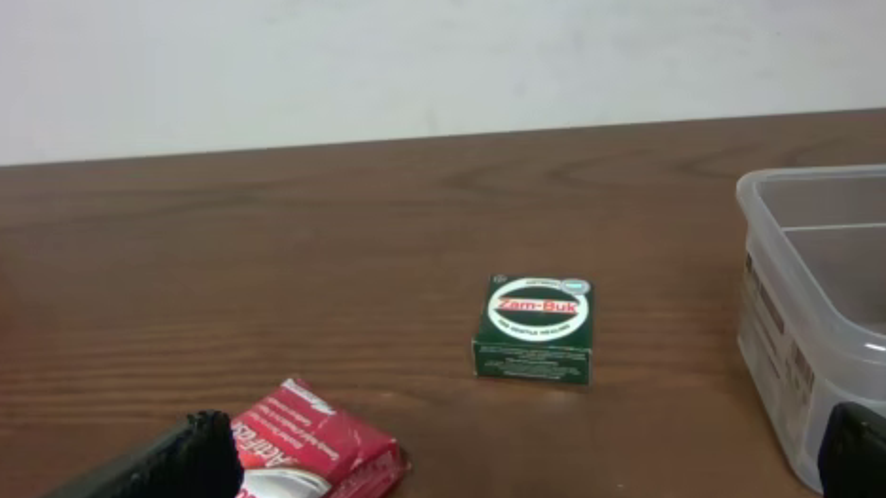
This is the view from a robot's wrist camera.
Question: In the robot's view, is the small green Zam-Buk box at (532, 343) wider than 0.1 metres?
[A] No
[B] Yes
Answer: A

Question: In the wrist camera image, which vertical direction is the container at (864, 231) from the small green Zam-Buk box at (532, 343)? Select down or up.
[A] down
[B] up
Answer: B

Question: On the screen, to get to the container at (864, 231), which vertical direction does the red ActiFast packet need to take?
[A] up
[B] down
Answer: A

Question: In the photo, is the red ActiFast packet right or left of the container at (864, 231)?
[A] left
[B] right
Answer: A

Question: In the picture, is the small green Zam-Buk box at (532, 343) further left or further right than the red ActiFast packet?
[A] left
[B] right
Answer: B

